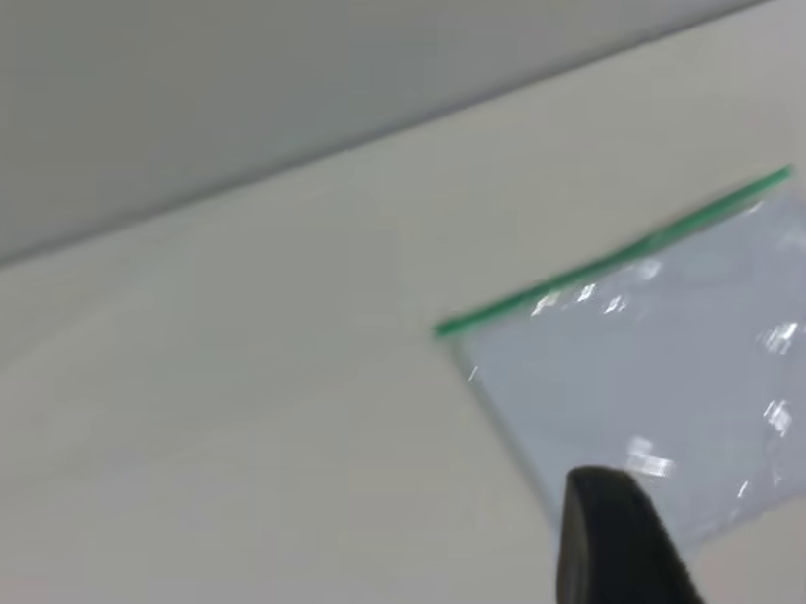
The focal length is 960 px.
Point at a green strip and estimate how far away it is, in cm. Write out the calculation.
Location: (744, 195)
Endpoints: (438, 336), (788, 178)
Size in the image = sqrt((788 - 438)^2 + (336 - 178)^2) = 384 px
Actual size ≈ 32.4 cm
Depth = focal length * actual size / size in the image = 960 * 32.4 / 384 = 81.0 cm
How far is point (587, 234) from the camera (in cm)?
79.7
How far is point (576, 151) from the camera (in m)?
0.84
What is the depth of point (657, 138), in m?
0.84
